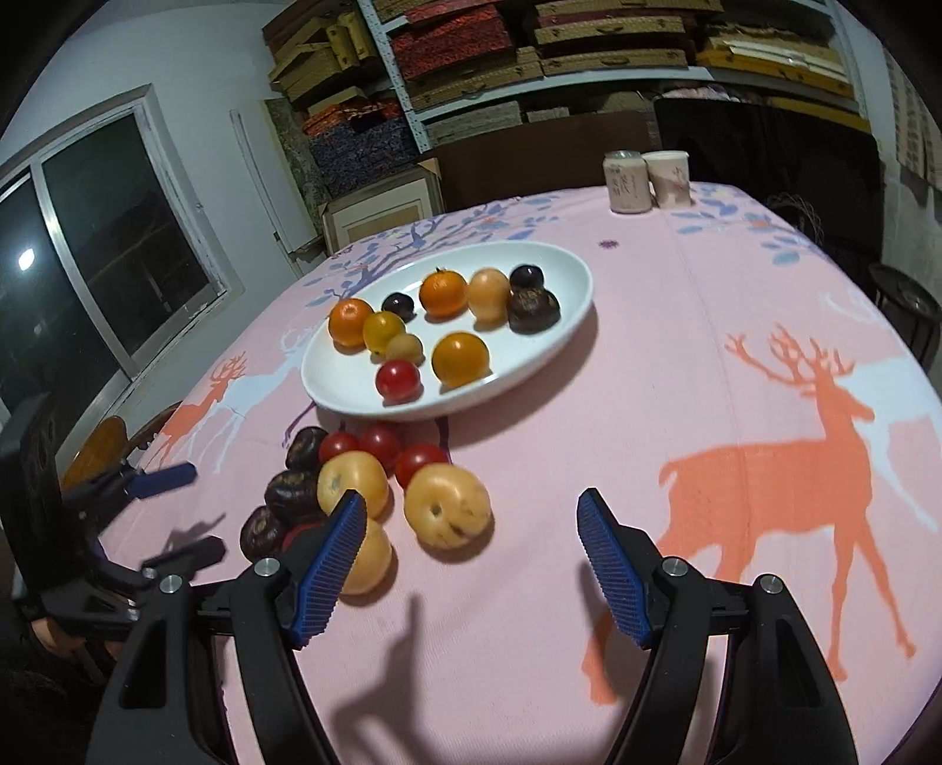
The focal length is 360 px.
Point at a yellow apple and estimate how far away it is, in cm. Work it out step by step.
Pixel: (447, 506)
Endpoints: (421, 467), (471, 543)
Apparent span = sqrt((471 - 421)^2 + (543 - 467)^2) = 91 px
Actual span ≈ 4.3 cm
Depth = focal length * actual span / apparent span = 360 * 4.3 / 91 = 17.0 cm
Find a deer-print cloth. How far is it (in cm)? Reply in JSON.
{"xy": [765, 471], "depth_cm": 13.9}
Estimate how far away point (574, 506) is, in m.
0.168
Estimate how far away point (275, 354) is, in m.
0.416
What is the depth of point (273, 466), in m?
0.262
